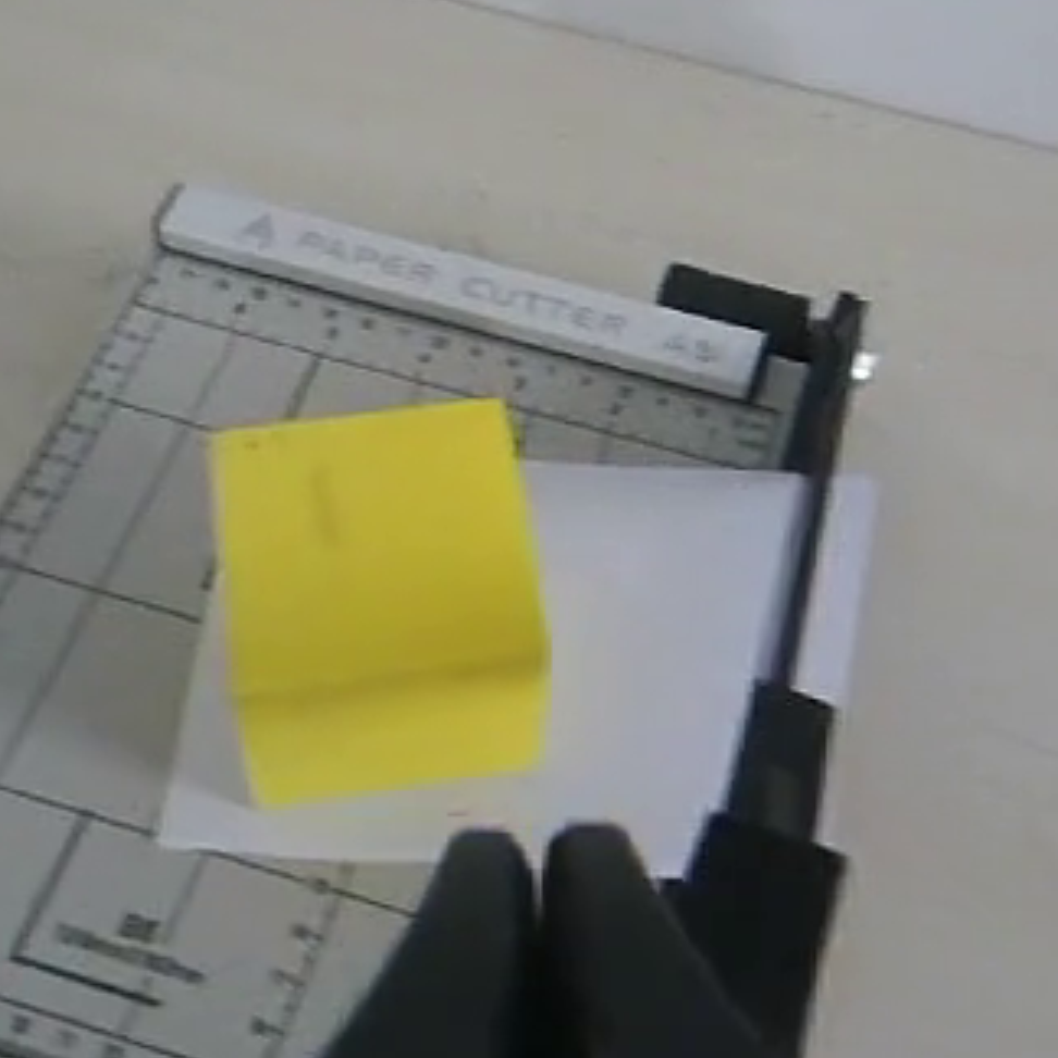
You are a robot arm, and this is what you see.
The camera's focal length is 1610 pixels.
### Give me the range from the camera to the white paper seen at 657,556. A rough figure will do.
It's about 384 mm away.

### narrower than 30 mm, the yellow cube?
nope

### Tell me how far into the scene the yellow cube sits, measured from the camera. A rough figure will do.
It's about 307 mm away.

